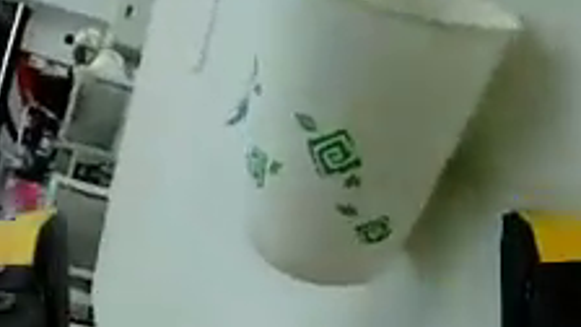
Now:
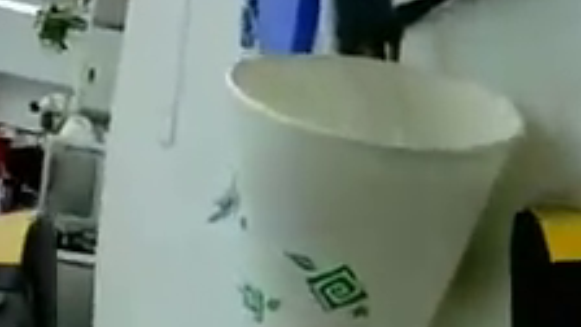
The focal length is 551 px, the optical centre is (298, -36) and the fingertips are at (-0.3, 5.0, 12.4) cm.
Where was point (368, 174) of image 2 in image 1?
[376, 40]
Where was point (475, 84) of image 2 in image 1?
out of view
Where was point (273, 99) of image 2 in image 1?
out of view
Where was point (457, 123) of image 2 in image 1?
[463, 14]
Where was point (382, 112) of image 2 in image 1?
out of view
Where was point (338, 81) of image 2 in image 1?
out of view
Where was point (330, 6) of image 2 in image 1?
out of view
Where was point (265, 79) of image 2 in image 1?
out of view
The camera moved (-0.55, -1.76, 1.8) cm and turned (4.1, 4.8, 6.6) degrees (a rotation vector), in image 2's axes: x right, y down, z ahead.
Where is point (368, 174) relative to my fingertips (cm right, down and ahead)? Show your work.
Same point in image 1: (376, 40)
Lens distortion: too large to triangulate
Depth ≈ 10.0 cm
Right of the camera ≈ 1.4 cm
Down from the camera ≈ 4.0 cm
From the fingertips = (right, down, depth) - fingertips = (1.4, 4.0, 10.0) - (-0.3, 5.0, 12.4) = (1.7, -1.0, -2.4) cm
If I closed now, would that point be between the fingertips? maybe
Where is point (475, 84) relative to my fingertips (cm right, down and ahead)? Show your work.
Same point in image 1: out of view, so can't triangulate
Depth ≈ 14.4 cm
Right of the camera ≈ 4.9 cm
Down from the camera ≈ 3.3 cm
From the fingertips = (right, down, depth) - fingertips = (4.9, 3.3, 14.4) - (-0.3, 5.0, 12.4) = (5.2, -1.7, 2.0) cm
If I closed now, would that point be between the fingertips? no
